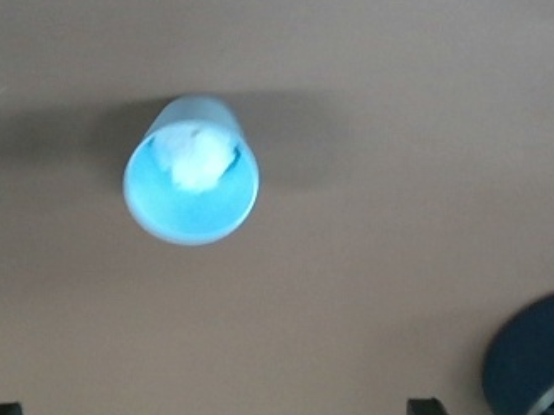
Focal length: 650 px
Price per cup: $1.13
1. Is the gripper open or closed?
The gripper is open.
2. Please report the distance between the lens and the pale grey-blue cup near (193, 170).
44.0 centimeters
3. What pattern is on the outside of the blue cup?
No visible pattern
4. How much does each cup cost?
Each cup costs $1.13.
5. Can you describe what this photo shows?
A light blue cup is on a brownish-grey surface, seen from above, with a bright white patch inside it. A dark, rounded object is partly in view at the lower right. Small dark gripper tips show along the bottom edge.
